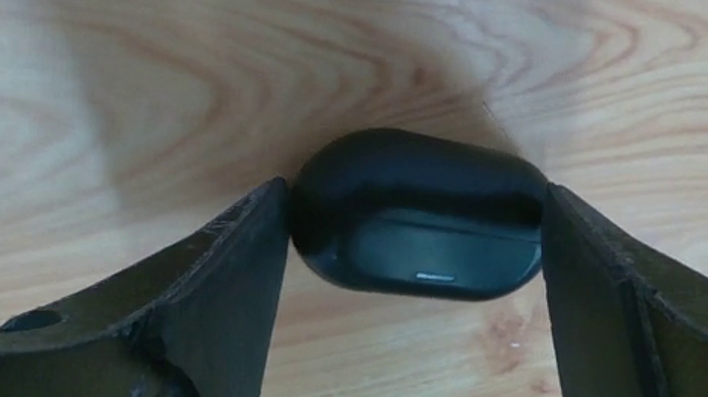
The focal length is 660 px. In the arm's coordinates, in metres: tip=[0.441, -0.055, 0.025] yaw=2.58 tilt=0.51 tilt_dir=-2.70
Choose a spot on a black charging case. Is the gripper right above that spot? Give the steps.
Black charging case: at (414, 208)
Going straight down, the gripper lands at: (413, 196)
Offset right in the picture ≈ -0.002 m
Offset up in the picture ≈ 0.002 m
Picture right, in the arm's axes = (cos(yaw), sin(yaw)) = (cos(2.58), sin(2.58)) = (-0.846, 0.533)
Picture up, in the arm's axes = (-sin(yaw), cos(yaw)) = (-0.533, -0.846)
Move = offset right · picture right + offset up · picture up = -0.002 · (-0.846, 0.533) + 0.002 · (-0.533, -0.846) = (0.001, -0.003) m
Target = tip + move = (0.441, -0.055) + (0.001, -0.003) = (0.442, -0.058) m
Distance to move = √(0.001² + (-0.003)²) = 0.003 m
Lined up (within 0.02 m)? 0.003 < 0.02, so yes
